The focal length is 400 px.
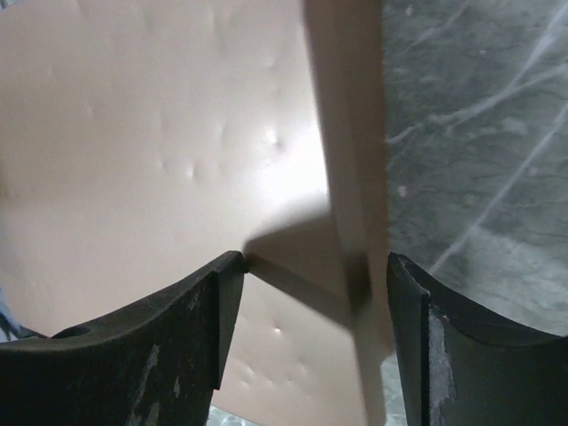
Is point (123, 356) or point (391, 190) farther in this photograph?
point (391, 190)

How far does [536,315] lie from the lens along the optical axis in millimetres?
153

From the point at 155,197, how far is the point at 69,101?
6.7 cm

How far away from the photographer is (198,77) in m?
0.140

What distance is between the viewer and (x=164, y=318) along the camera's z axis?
0.086 m

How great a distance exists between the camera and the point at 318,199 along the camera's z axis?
0.123 metres

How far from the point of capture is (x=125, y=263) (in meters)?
0.214

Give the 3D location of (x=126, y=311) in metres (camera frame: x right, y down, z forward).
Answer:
(-0.035, 0.022, 0.094)

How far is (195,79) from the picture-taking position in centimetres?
14.2

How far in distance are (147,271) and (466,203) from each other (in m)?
0.152

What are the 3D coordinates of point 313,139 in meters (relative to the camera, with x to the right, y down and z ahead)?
(0.009, -0.022, 0.118)

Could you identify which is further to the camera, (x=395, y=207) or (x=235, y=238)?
(x=395, y=207)

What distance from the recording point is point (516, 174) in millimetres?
144

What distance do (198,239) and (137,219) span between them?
0.042 m

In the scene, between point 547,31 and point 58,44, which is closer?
point 547,31

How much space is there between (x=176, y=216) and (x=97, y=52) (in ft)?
0.248

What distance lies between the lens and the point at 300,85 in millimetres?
115

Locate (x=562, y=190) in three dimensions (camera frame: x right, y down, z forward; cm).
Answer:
(10.3, -0.8, 13.5)

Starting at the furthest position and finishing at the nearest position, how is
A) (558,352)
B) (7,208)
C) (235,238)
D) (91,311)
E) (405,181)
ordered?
(7,208), (91,311), (405,181), (235,238), (558,352)

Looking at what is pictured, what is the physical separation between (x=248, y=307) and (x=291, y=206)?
2.09 inches

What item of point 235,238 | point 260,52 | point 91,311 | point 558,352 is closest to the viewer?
point 558,352

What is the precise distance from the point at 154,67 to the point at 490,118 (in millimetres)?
129

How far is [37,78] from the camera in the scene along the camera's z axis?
0.692ft
